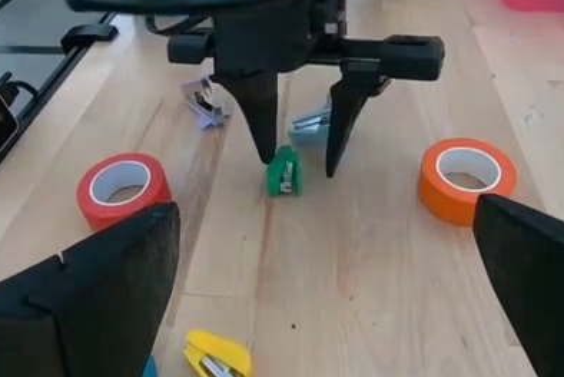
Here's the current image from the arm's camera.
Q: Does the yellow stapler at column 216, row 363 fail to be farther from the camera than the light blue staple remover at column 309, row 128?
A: yes
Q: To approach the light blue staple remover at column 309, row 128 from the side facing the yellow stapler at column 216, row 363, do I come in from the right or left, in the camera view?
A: left
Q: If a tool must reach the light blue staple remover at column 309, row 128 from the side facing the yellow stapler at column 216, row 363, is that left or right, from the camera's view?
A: left
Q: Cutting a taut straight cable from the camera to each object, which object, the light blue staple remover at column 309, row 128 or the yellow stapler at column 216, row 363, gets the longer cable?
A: the light blue staple remover
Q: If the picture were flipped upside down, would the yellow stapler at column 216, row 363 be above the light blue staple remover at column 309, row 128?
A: yes
